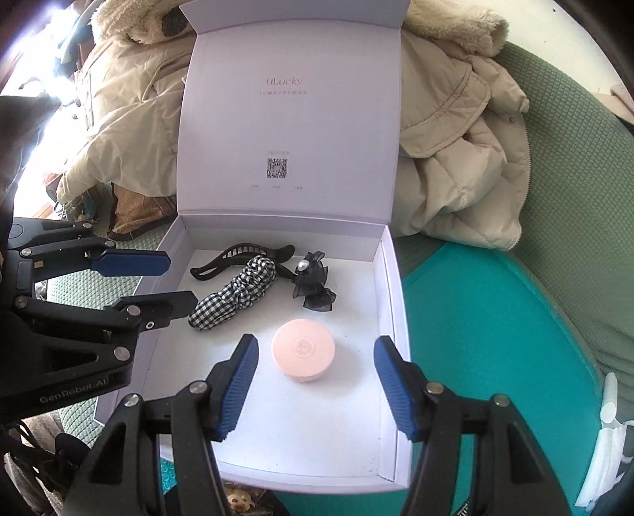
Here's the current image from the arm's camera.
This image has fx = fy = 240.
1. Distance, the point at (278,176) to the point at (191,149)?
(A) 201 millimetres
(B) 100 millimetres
(B) 100 millimetres
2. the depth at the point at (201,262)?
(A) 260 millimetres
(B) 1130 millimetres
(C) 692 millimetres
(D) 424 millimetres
(A) 260 millimetres
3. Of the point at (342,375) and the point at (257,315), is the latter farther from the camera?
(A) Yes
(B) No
(A) Yes
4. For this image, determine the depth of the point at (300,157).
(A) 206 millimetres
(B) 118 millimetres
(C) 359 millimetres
(A) 206 millimetres
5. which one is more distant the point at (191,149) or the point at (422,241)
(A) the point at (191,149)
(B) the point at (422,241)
(B) the point at (422,241)
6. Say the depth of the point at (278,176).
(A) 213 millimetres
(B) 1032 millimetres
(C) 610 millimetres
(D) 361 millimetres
(A) 213 millimetres
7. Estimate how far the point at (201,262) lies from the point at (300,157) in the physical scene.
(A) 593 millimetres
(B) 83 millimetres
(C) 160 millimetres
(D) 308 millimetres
(C) 160 millimetres
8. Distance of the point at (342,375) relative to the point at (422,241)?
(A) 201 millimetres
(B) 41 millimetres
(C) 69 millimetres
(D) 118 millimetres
(A) 201 millimetres
